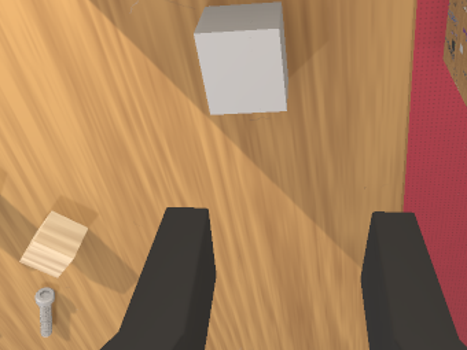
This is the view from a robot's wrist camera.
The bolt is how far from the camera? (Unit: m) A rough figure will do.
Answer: approx. 0.43 m
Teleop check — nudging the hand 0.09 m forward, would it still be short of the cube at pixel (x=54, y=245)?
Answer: yes
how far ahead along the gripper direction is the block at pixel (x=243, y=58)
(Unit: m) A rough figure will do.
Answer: approx. 0.15 m
